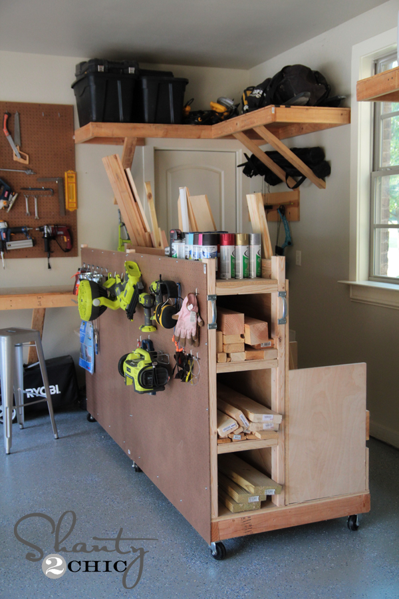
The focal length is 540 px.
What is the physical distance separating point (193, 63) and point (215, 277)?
316 cm

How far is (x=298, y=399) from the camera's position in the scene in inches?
89.6

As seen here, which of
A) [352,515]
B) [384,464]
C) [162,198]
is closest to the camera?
[352,515]

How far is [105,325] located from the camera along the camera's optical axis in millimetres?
3400

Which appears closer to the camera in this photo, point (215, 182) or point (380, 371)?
point (380, 371)

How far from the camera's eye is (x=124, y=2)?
10.6 feet

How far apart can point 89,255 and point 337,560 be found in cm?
239

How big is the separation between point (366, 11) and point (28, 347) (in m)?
3.46

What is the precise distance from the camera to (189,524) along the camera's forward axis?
99.5 inches

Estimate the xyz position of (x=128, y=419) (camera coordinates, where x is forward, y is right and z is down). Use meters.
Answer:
(3.07, -0.40, 0.68)

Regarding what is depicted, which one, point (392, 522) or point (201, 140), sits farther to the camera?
point (201, 140)

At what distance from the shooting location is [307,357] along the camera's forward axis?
409 centimetres

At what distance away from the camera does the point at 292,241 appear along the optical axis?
168 inches

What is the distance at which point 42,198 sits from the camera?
443 cm

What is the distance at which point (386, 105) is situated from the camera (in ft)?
11.1

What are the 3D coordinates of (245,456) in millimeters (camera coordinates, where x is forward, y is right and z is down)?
(2609, 219, 753)

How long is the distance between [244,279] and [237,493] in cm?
87

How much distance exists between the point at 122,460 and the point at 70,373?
1173mm

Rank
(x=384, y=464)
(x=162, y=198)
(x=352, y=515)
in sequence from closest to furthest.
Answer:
(x=352, y=515), (x=384, y=464), (x=162, y=198)

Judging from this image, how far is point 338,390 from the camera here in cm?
232

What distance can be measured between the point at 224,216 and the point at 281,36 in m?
1.57

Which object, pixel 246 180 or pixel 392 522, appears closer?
pixel 392 522

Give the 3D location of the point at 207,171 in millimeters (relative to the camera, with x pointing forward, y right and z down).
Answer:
(4828, 74, -1139)
